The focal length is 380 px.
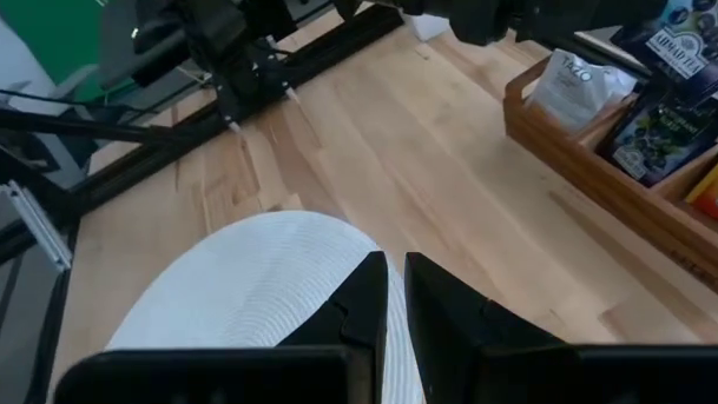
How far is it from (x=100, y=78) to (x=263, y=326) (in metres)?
0.738

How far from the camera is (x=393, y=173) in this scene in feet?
1.454

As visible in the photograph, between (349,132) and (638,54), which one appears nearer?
(638,54)

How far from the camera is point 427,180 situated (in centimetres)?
41.9

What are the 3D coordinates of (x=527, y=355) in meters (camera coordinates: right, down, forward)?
(0.019, 0.018, 0.043)

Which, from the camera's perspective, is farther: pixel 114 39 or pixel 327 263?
pixel 114 39

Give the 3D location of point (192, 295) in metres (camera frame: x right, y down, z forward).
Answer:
(-0.193, 0.108, 0.446)

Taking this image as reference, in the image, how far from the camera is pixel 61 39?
267.0 cm

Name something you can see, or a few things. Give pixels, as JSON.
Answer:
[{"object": "tray", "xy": [618, 165]}]

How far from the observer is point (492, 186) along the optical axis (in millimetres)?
384

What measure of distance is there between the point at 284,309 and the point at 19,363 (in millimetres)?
379

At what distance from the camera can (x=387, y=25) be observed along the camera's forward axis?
0.623m

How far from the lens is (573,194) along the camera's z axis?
13.63 inches

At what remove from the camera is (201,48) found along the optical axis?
51.7cm

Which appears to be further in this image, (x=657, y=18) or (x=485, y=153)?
(x=485, y=153)

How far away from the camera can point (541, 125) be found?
348 mm

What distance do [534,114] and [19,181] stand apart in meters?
0.704

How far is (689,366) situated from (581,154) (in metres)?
0.326
